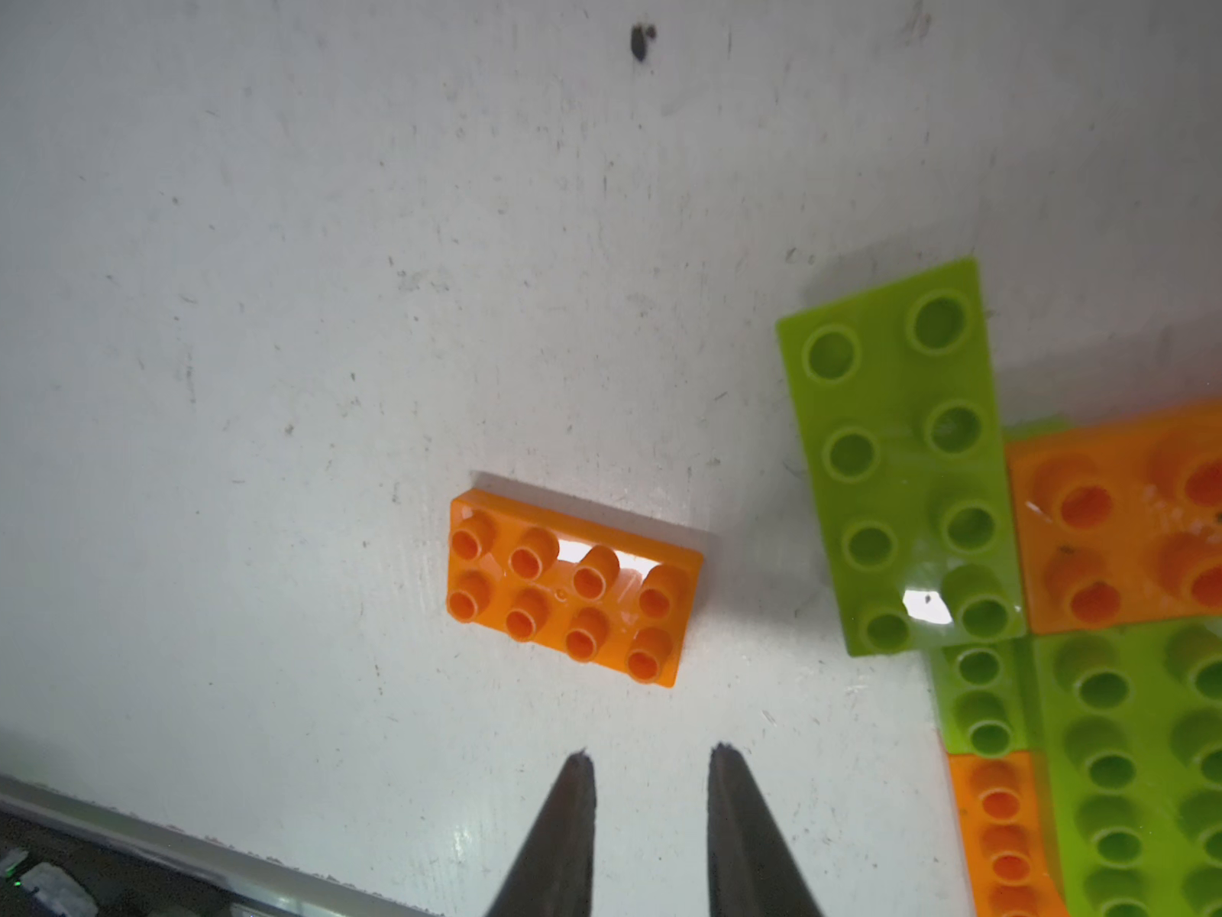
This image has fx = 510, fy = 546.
To grasp the orange lego brick @ x=559, y=581, what opening width is needed, in mm? Answer: approximately 31 millimetres
I'm wondering how far the lime green brick @ x=885, y=354 is from the orange lego brick @ x=559, y=581. Give it in mm. Answer: approximately 80 millimetres
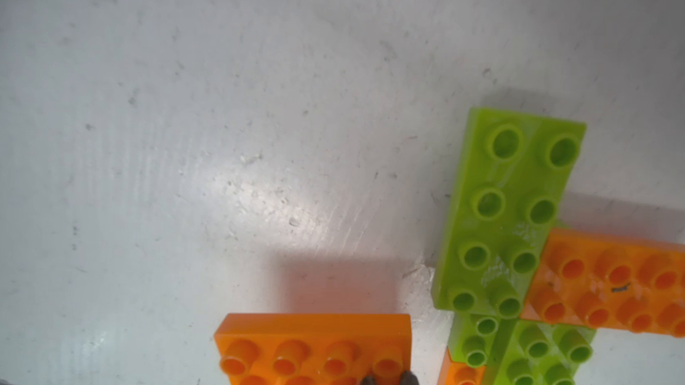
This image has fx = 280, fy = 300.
I'm wondering how far the lime green brick @ x=519, y=156 is from the orange lego brick @ x=293, y=359. Give it in mm. Answer: approximately 92 millimetres
